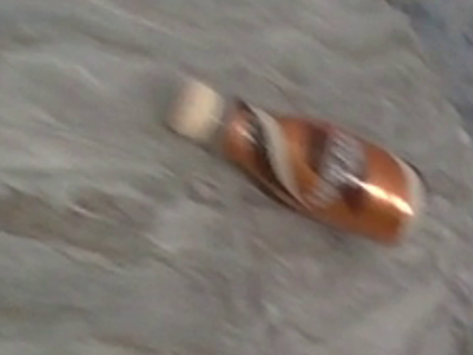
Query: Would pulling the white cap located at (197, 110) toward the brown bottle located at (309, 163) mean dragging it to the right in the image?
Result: yes
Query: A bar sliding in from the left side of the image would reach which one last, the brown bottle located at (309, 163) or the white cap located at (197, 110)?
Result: the brown bottle
